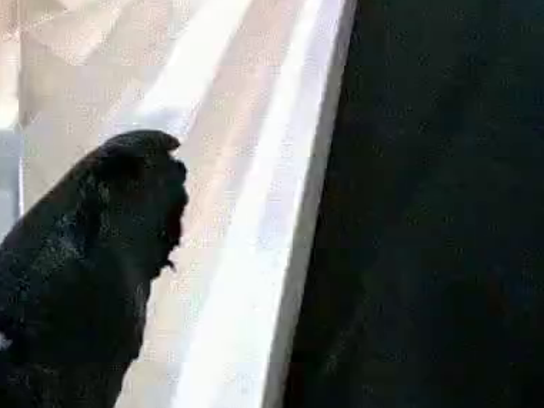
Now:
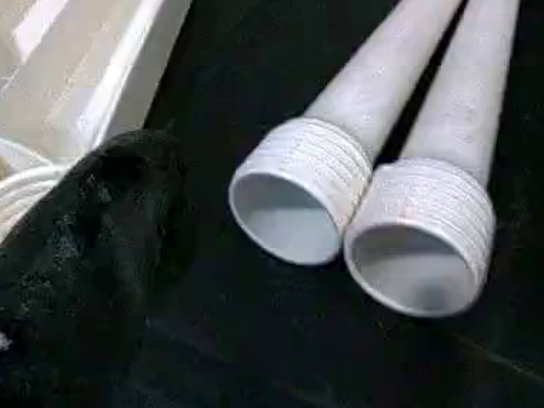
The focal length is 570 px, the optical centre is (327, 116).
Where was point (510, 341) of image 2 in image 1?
out of view
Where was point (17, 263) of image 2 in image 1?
on the gripper
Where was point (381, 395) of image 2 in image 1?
out of view
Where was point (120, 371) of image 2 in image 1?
on the gripper
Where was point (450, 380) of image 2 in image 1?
out of view
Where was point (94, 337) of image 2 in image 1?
on the gripper
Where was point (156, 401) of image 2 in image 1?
out of view
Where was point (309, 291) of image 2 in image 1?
out of view
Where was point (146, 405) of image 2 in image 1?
out of view
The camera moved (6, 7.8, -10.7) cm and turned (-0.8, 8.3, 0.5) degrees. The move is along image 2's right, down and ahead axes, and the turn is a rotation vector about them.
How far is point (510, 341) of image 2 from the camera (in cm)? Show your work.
Match in image 1: out of view, so can't triangulate
Estimated depth ≈ 20.1 cm
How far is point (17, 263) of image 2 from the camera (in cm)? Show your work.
Match in image 1: it moves with the camera, so can't triangulate
Estimated depth ≈ 6.2 cm
